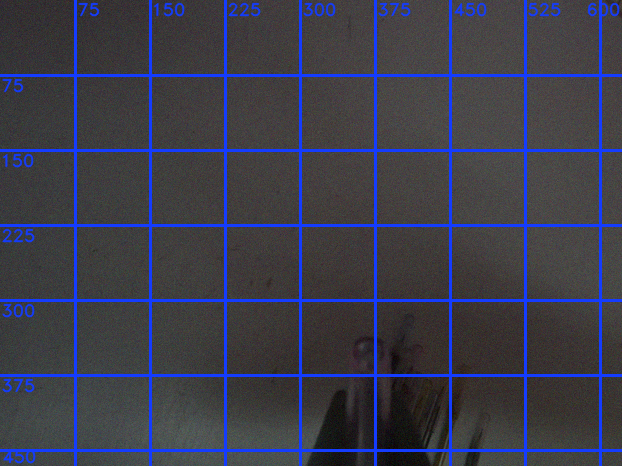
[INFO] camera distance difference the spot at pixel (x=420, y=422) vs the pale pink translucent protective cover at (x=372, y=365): 24 cm
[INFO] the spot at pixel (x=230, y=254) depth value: 27 cm
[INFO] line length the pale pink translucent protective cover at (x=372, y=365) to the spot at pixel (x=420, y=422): 29 cm
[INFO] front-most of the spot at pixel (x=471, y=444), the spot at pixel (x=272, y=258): The spot at pixel (x=272, y=258)
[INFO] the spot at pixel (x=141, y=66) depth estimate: 24 cm
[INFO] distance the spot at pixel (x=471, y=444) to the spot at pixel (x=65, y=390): 34 cm
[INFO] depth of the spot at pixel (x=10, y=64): 22 cm
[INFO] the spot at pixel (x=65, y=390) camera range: 24 cm
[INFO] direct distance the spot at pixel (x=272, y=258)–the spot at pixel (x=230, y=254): 3 cm
